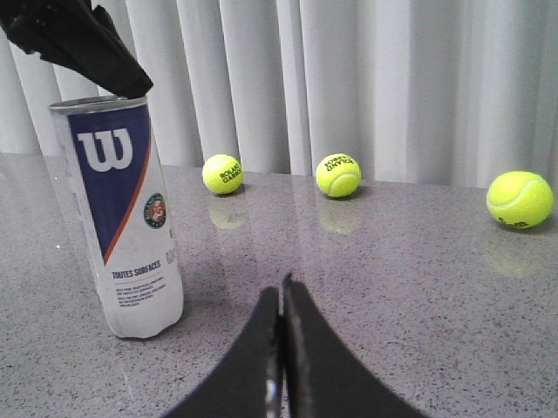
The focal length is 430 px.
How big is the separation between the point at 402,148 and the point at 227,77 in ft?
1.161

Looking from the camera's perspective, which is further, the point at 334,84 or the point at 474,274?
the point at 334,84

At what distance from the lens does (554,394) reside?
28.3cm

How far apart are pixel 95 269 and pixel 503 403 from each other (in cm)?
31.3

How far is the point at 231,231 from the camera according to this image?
586 millimetres

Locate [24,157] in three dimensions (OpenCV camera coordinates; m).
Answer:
(-0.677, -0.113, 1.167)

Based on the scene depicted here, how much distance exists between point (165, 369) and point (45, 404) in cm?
8.8

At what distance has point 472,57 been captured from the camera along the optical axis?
0.610m

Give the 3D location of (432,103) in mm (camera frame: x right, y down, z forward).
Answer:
(233, -144, 647)

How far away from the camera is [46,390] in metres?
0.338

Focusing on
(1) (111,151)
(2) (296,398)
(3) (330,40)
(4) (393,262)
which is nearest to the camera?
(2) (296,398)

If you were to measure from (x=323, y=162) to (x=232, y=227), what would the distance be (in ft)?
0.560

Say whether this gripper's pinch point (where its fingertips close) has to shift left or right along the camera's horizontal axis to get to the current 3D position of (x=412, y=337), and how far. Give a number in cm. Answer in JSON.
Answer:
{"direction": "right", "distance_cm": 10.8}

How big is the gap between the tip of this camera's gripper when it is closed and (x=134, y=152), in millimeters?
236

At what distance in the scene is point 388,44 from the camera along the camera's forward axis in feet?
2.094

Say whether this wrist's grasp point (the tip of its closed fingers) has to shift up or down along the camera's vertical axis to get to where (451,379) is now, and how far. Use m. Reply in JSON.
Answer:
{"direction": "down", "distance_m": 0.095}

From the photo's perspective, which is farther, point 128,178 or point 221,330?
point 221,330

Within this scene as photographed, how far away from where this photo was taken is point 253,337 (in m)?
0.085

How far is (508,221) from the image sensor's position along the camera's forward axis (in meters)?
0.492

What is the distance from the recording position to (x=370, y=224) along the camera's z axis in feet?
1.832

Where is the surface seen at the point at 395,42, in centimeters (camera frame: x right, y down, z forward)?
(17.4, -22.9, 63.0)

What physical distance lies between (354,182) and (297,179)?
148mm

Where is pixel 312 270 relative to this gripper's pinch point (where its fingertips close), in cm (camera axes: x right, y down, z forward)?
(3.6, 4.6, 35.0)

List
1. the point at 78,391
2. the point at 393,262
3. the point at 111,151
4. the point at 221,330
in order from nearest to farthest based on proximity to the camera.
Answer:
the point at 111,151 → the point at 78,391 → the point at 221,330 → the point at 393,262

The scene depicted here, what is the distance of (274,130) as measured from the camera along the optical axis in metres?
0.808

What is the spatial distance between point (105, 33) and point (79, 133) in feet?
0.226

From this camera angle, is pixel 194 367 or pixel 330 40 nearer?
pixel 194 367
